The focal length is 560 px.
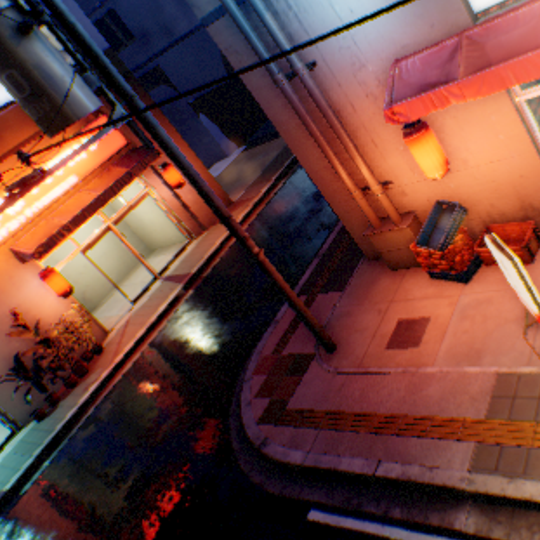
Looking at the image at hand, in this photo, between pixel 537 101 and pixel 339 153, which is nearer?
pixel 537 101

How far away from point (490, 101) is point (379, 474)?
5.49 m

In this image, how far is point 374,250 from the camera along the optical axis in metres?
11.5

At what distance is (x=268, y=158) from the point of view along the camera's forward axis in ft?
76.6

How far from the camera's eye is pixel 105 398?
15421mm

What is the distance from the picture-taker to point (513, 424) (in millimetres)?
6725

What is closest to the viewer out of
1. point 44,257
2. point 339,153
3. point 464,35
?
point 464,35

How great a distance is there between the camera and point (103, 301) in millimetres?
21434

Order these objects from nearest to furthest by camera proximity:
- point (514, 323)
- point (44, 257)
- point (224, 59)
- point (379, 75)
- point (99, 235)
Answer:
1. point (514, 323)
2. point (379, 75)
3. point (44, 257)
4. point (99, 235)
5. point (224, 59)

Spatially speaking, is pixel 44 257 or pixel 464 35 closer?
pixel 464 35

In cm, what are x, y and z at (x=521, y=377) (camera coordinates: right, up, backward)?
(334, -142, -712)

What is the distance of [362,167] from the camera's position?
9533 mm

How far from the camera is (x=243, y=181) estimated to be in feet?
74.9

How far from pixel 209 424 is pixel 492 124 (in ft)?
25.2

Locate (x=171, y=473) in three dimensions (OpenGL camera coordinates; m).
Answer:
(-1.67, -3.60, -11.09)

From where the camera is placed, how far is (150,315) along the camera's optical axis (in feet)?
57.2

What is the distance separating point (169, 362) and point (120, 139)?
8.03 m

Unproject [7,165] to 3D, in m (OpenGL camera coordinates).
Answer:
(-7.06, 2.99, -16.48)

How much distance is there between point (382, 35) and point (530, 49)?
2458mm

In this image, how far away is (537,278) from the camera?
8199mm

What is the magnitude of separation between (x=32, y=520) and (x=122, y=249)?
35.4 feet

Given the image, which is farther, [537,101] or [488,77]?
[537,101]

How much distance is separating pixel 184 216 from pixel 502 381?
14.7m
